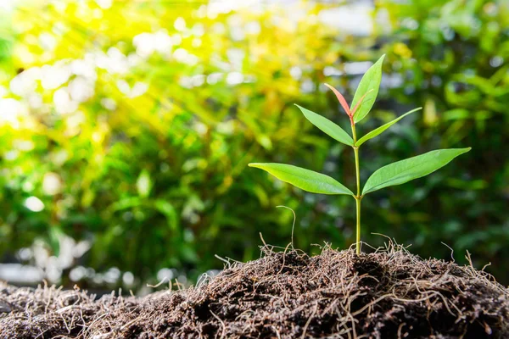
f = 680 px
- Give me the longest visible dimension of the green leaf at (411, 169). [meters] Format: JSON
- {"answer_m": 0.072}
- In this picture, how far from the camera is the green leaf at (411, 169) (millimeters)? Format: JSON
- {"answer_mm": 430}
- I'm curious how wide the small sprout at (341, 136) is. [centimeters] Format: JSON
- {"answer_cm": 14.1}
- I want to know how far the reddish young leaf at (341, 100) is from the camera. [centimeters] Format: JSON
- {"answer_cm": 43.9}
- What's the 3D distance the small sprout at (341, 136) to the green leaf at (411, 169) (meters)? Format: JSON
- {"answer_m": 0.049}
